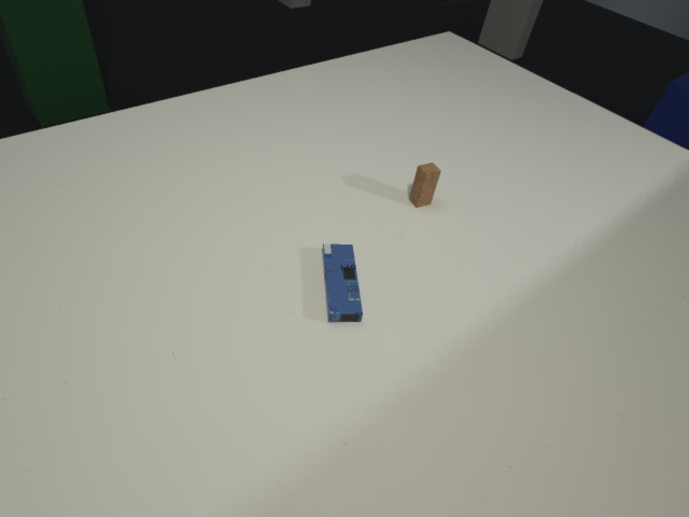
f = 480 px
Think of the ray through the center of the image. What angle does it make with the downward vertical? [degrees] 45
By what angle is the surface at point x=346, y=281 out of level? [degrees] 0
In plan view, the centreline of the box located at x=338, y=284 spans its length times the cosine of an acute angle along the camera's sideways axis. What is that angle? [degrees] 85
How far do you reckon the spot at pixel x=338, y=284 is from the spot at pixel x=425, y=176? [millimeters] 192
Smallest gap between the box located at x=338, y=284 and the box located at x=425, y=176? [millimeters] 128
